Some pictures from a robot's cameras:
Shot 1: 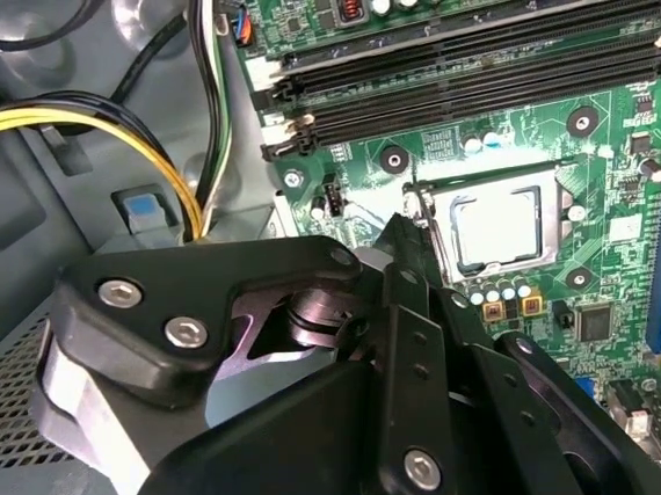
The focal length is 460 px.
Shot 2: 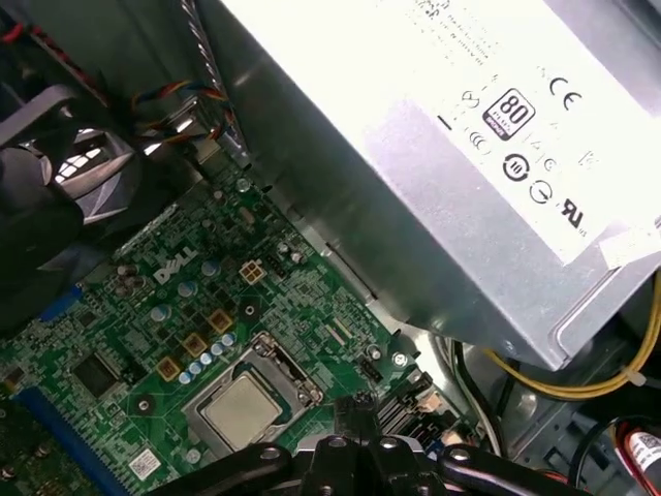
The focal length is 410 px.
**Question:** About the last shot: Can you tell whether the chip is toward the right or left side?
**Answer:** Left.

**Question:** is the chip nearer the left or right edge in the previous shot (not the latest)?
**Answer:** Right.

